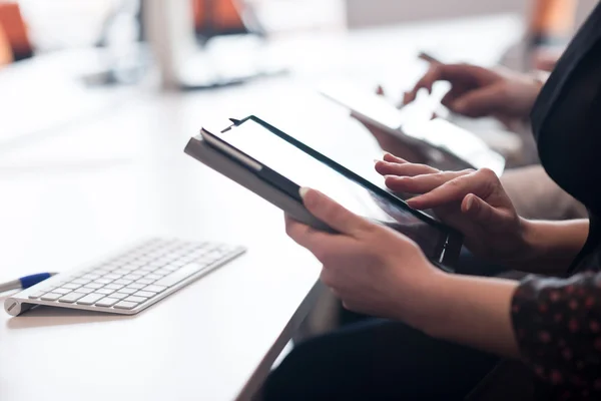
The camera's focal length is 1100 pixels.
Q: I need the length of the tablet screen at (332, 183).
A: About 8.1 inches.
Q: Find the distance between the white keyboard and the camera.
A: About 37.8 inches.
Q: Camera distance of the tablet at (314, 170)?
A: About 37.3 inches.
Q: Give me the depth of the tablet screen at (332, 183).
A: About 37.3 inches.
